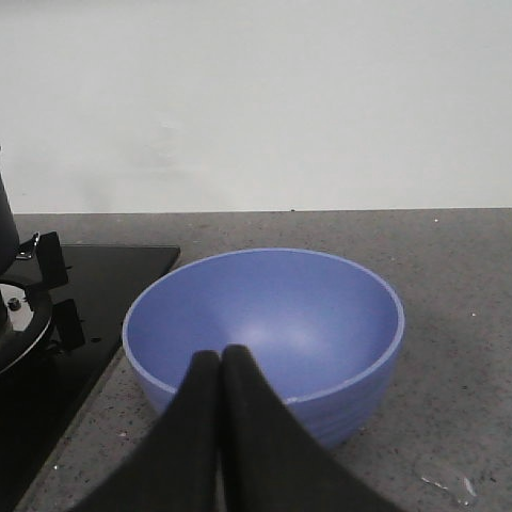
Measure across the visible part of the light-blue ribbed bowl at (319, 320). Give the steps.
Actual size ≈ 14.5 cm
Edges: (129, 309), (393, 363)
Apparent size = √((393 − 129)² + (363 − 309)²) = 269 px
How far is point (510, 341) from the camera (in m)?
0.350
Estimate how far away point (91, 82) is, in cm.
57.2
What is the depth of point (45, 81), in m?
0.581
